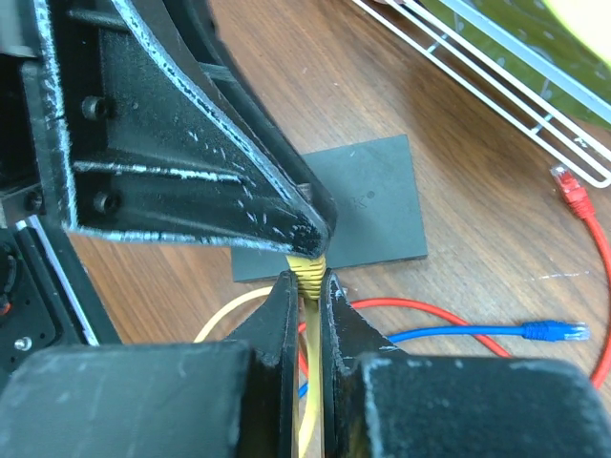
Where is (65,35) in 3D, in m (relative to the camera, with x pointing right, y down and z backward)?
(-0.062, -0.050, -0.092)

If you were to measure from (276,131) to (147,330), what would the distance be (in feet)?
0.96

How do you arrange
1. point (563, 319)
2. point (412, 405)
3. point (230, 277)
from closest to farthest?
point (412, 405) → point (563, 319) → point (230, 277)

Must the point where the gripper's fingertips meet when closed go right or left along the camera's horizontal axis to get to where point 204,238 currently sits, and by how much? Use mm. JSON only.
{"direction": "left", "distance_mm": 34}

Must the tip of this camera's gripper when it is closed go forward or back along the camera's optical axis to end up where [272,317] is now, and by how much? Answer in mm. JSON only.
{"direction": "back", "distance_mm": 52}

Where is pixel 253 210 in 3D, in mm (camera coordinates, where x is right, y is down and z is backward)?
(-19, -8, -119)

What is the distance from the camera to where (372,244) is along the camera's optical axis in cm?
29.1

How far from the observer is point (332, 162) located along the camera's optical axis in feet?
1.02

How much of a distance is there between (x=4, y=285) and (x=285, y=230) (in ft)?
1.31

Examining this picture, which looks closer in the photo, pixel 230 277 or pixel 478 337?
pixel 478 337

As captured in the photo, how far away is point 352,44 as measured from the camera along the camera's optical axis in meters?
0.35

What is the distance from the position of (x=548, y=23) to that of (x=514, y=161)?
0.15m

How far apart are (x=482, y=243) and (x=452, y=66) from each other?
15.8 cm

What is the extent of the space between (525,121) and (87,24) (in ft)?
1.03

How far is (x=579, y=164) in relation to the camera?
290 millimetres

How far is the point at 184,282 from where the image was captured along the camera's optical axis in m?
0.35

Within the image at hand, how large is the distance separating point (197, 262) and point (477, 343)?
250 mm

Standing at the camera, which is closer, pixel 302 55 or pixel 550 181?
pixel 550 181

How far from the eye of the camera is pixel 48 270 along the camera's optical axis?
38.9 cm

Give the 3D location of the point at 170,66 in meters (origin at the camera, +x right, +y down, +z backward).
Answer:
(-0.036, -0.043, -0.095)

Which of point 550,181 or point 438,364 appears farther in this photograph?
point 550,181

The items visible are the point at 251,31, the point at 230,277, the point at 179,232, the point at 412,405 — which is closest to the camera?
the point at 412,405

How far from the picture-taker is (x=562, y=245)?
283mm

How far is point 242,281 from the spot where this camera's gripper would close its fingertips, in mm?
175

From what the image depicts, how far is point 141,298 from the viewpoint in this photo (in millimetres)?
359

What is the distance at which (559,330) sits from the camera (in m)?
0.26

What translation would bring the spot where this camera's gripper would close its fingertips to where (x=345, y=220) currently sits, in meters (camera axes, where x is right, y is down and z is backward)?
(0.027, -0.029, -0.150)
